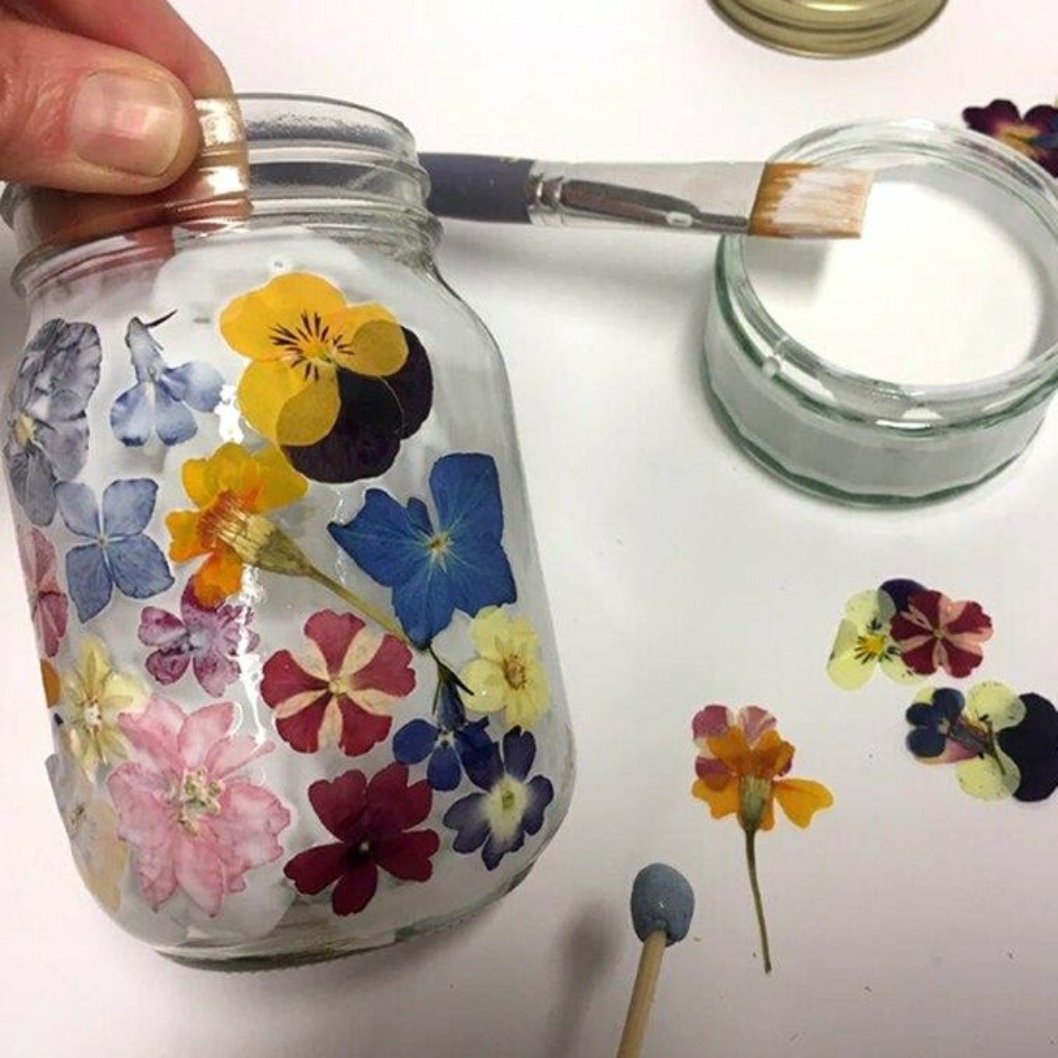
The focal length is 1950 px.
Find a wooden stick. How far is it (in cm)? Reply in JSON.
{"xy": [643, 996], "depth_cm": 36.0}
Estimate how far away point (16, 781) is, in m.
0.410
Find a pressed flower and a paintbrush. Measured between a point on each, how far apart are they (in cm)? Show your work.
Pressed flower: pixel (750, 783), depth ≈ 39.9 cm
Paintbrush: pixel (651, 195), depth ≈ 42.6 cm
Gap in the image plane ≈ 12.6 cm
Depth gap = 42.6 - 39.9 = 2.7 cm
Total distance = sqrt(gap in the image plane^2 + depth gap^2) = sqrt(12.6^2 + 2.7^2) = 12.9 cm
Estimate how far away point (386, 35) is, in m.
0.501
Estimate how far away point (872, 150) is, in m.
0.449
